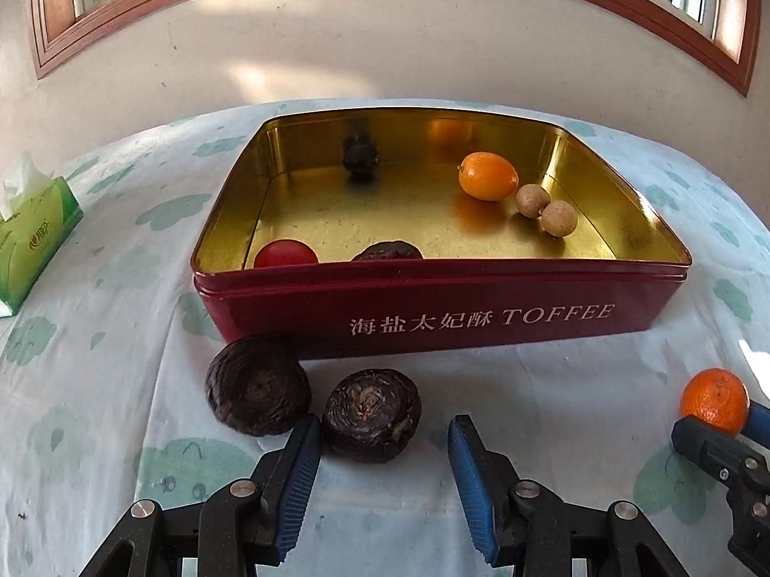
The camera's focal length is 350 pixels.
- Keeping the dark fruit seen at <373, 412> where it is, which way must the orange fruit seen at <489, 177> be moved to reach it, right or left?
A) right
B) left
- B
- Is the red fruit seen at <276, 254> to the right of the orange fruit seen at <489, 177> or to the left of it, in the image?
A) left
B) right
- A
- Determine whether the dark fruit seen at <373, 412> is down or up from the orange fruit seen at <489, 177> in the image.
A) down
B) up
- A
